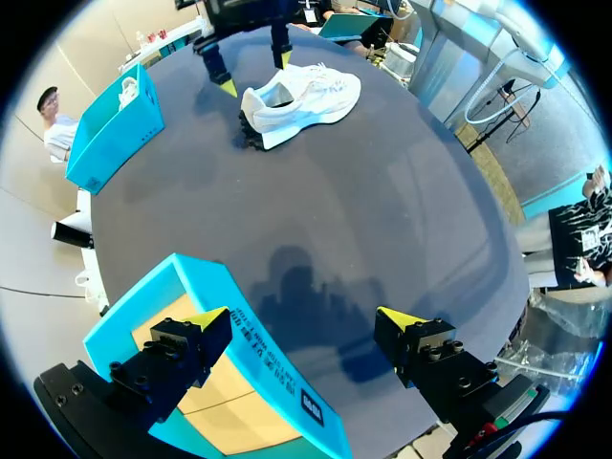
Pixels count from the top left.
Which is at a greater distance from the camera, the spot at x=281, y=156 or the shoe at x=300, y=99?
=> spot at x=281, y=156
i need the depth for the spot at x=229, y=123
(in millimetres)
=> 383
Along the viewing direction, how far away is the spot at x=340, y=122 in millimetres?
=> 386
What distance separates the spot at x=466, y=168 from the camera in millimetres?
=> 375
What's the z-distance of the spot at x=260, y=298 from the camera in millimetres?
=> 307
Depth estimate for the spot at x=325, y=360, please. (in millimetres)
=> 286
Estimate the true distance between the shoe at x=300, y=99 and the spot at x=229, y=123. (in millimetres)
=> 186
